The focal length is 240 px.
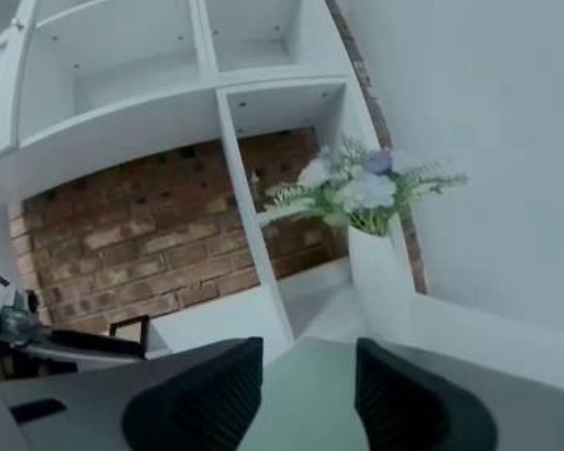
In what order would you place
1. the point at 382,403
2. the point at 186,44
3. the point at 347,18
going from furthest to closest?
1. the point at 347,18
2. the point at 186,44
3. the point at 382,403

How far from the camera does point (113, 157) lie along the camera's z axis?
521 mm

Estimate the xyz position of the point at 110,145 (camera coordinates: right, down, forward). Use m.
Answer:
(-0.385, -0.177, 0.461)

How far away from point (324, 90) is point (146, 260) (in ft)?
2.096

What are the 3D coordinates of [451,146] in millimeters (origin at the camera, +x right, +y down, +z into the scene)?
(485, -229, 568)

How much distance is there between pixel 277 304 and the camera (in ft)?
1.329

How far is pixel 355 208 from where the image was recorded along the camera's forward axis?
278mm

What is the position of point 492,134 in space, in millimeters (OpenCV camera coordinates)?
(509, -226, 432)

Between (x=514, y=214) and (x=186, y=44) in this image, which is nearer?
(x=514, y=214)

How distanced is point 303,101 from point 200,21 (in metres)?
0.286

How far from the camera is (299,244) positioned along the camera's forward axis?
731mm

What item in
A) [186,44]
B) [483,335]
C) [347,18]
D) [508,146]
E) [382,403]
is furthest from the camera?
[347,18]

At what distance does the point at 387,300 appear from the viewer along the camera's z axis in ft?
0.977

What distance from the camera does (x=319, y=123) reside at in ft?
2.015

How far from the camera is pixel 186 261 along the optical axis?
658 millimetres

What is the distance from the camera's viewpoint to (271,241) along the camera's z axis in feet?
2.339

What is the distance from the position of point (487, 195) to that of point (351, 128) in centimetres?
41.3

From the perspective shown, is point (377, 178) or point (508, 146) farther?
point (508, 146)

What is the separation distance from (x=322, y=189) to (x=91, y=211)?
684mm

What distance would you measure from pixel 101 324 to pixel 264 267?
58.8 centimetres

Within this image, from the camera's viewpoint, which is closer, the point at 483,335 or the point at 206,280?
the point at 483,335

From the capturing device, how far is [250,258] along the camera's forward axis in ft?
2.280

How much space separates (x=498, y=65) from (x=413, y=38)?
0.297 meters
